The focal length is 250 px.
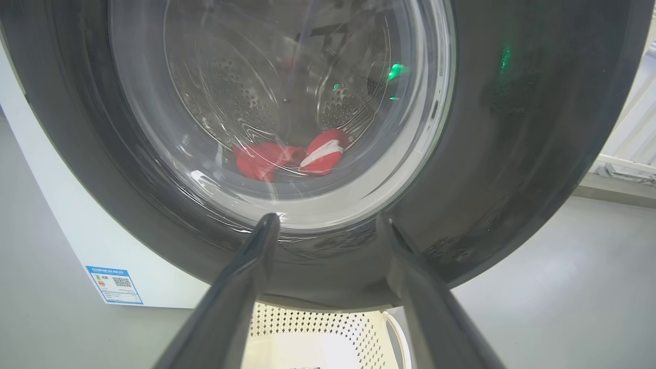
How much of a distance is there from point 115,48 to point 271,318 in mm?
462

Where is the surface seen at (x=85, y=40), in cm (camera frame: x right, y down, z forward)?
(-21.9, -12.7, 20.9)

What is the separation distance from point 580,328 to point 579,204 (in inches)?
35.44

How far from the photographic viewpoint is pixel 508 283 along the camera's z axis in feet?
2.38

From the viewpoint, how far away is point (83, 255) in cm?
37.1

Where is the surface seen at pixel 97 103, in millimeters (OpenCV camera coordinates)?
(-229, -77, 236)

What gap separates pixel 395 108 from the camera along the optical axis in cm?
29.5

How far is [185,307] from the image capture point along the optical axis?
0.47m

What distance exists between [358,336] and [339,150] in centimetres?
36.5

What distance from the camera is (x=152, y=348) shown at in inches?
16.95

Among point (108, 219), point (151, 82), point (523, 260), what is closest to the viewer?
point (151, 82)

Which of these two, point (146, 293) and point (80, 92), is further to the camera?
point (146, 293)

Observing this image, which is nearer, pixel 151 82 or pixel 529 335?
pixel 151 82

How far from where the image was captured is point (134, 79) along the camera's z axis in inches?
9.98

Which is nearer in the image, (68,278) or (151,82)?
(151,82)

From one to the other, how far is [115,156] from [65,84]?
0.08 meters

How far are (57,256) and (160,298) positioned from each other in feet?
1.03

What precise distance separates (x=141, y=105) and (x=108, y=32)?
74 mm

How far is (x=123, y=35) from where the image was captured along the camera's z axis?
9.09 inches

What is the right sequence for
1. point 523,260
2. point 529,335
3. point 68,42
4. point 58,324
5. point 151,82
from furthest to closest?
point 523,260
point 529,335
point 58,324
point 151,82
point 68,42

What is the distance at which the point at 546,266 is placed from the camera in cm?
82.0

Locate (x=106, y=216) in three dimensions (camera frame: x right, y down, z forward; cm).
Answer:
(-30.4, 5.0, 32.9)

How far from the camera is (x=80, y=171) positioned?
0.25 m
